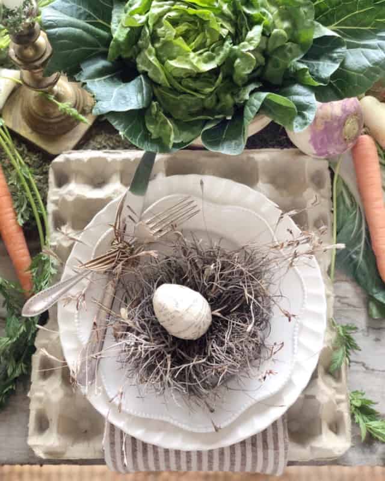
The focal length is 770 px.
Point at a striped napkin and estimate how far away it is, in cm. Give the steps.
Pixel: (219, 459)
Edges: (105, 456), (287, 450)
Span in pixels = sqrt((287 - 105)**2 + (456 - 450)**2) = 182 px
Physical span ~ 17.8 cm
Distance = focal length * physical span / span in pixels = 770 * 17.8 / 182 = 75.3 cm
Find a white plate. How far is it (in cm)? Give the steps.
Pixel: (306, 327)
Edges: (190, 447), (234, 183)
Span in pixels = sqrt((234 - 190)**2 + (447 - 183)**2) = 268 px
Physical span ~ 24.6 cm
Distance = focal length * physical span / span in pixels = 770 * 24.6 / 268 = 70.7 cm
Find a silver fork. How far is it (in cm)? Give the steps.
Pixel: (109, 292)
Edges: (77, 382), (187, 198)
Span in pixels = sqrt((187 - 77)**2 + (382 - 198)**2) = 214 px
Physical span ~ 19.8 cm
Distance = focal length * physical span / span in pixels = 770 * 19.8 / 214 = 71.2 cm
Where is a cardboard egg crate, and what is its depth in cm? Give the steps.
Pixel: (110, 181)
Edges: (28, 441), (324, 162)
Span in pixels = sqrt((324 - 28)**2 + (441 - 162)**2) = 407 px
Physical span ~ 42.2 cm
Distance = focal length * physical span / span in pixels = 770 * 42.2 / 407 = 79.8 cm
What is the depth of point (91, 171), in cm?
81.5
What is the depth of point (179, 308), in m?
0.651
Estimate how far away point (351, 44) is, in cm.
70.0
